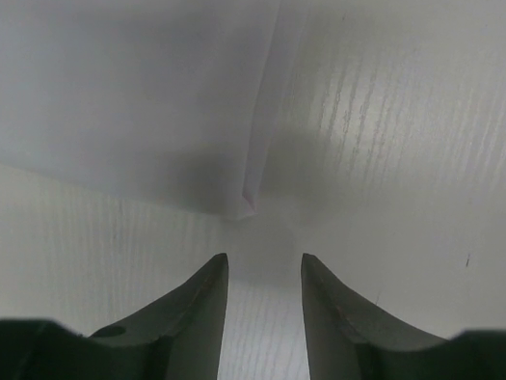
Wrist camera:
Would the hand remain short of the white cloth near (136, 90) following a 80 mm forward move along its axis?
nope
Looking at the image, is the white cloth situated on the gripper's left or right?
left
